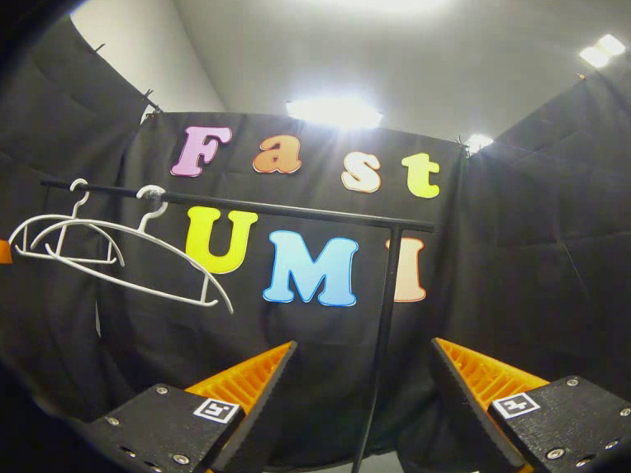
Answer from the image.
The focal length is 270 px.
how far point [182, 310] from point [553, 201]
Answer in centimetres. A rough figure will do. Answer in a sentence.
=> The segment joining point [182, 310] and point [553, 201] has a length of 132 centimetres.
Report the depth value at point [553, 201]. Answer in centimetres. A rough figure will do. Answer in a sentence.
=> Relative to the camera, point [553, 201] sits at a depth of 54 centimetres.
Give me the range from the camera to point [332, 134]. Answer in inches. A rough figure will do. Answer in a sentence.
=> From where the picture was taken, point [332, 134] is about 48 inches away.
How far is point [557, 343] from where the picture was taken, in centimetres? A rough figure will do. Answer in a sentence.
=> In camera coordinates, point [557, 343] has a depth of 40 centimetres.
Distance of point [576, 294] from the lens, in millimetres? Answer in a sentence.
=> Point [576, 294] appears at a camera distance of 390 millimetres.
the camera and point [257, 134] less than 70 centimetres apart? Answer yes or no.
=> No.
